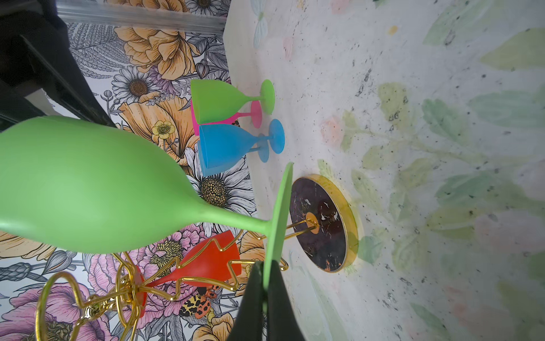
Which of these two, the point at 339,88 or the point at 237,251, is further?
the point at 237,251

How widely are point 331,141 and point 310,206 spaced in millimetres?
113

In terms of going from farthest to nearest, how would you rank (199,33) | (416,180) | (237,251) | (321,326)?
(199,33)
(321,326)
(237,251)
(416,180)

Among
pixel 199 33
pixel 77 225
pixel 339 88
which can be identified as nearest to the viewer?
pixel 77 225

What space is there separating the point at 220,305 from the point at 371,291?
53.8cm

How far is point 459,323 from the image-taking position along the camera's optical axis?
0.595 feet

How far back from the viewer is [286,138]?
1.340 feet

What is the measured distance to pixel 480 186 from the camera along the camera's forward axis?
0.153 metres

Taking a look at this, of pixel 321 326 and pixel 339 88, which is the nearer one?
pixel 339 88

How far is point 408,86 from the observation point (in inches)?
7.37

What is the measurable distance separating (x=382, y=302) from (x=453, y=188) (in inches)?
6.92

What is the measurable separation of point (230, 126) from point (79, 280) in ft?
1.877

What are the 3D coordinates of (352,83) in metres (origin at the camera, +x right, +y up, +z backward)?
(0.110, 0.096, -0.243)

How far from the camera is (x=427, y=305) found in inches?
8.05

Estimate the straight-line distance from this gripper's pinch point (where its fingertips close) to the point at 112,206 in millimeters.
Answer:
79

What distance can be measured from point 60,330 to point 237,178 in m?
0.583

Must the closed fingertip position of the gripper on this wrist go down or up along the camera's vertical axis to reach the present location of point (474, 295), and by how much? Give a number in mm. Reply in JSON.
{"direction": "down", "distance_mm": 56}

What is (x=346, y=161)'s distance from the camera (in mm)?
273

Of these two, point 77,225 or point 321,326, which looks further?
point 321,326

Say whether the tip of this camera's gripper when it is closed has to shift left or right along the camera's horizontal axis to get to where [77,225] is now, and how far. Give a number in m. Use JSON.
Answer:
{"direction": "left", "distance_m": 0.090}

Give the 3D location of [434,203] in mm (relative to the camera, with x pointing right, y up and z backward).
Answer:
(162, -35, -183)

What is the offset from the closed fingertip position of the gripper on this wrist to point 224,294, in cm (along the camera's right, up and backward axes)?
(-13.6, -35.3, -54.2)

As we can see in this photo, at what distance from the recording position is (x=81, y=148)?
9.7cm

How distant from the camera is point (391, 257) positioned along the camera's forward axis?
234mm

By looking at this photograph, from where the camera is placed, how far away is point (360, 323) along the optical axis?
0.980 feet

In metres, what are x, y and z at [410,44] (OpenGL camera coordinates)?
(0.137, 0.105, -0.180)

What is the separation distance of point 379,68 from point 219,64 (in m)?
0.652
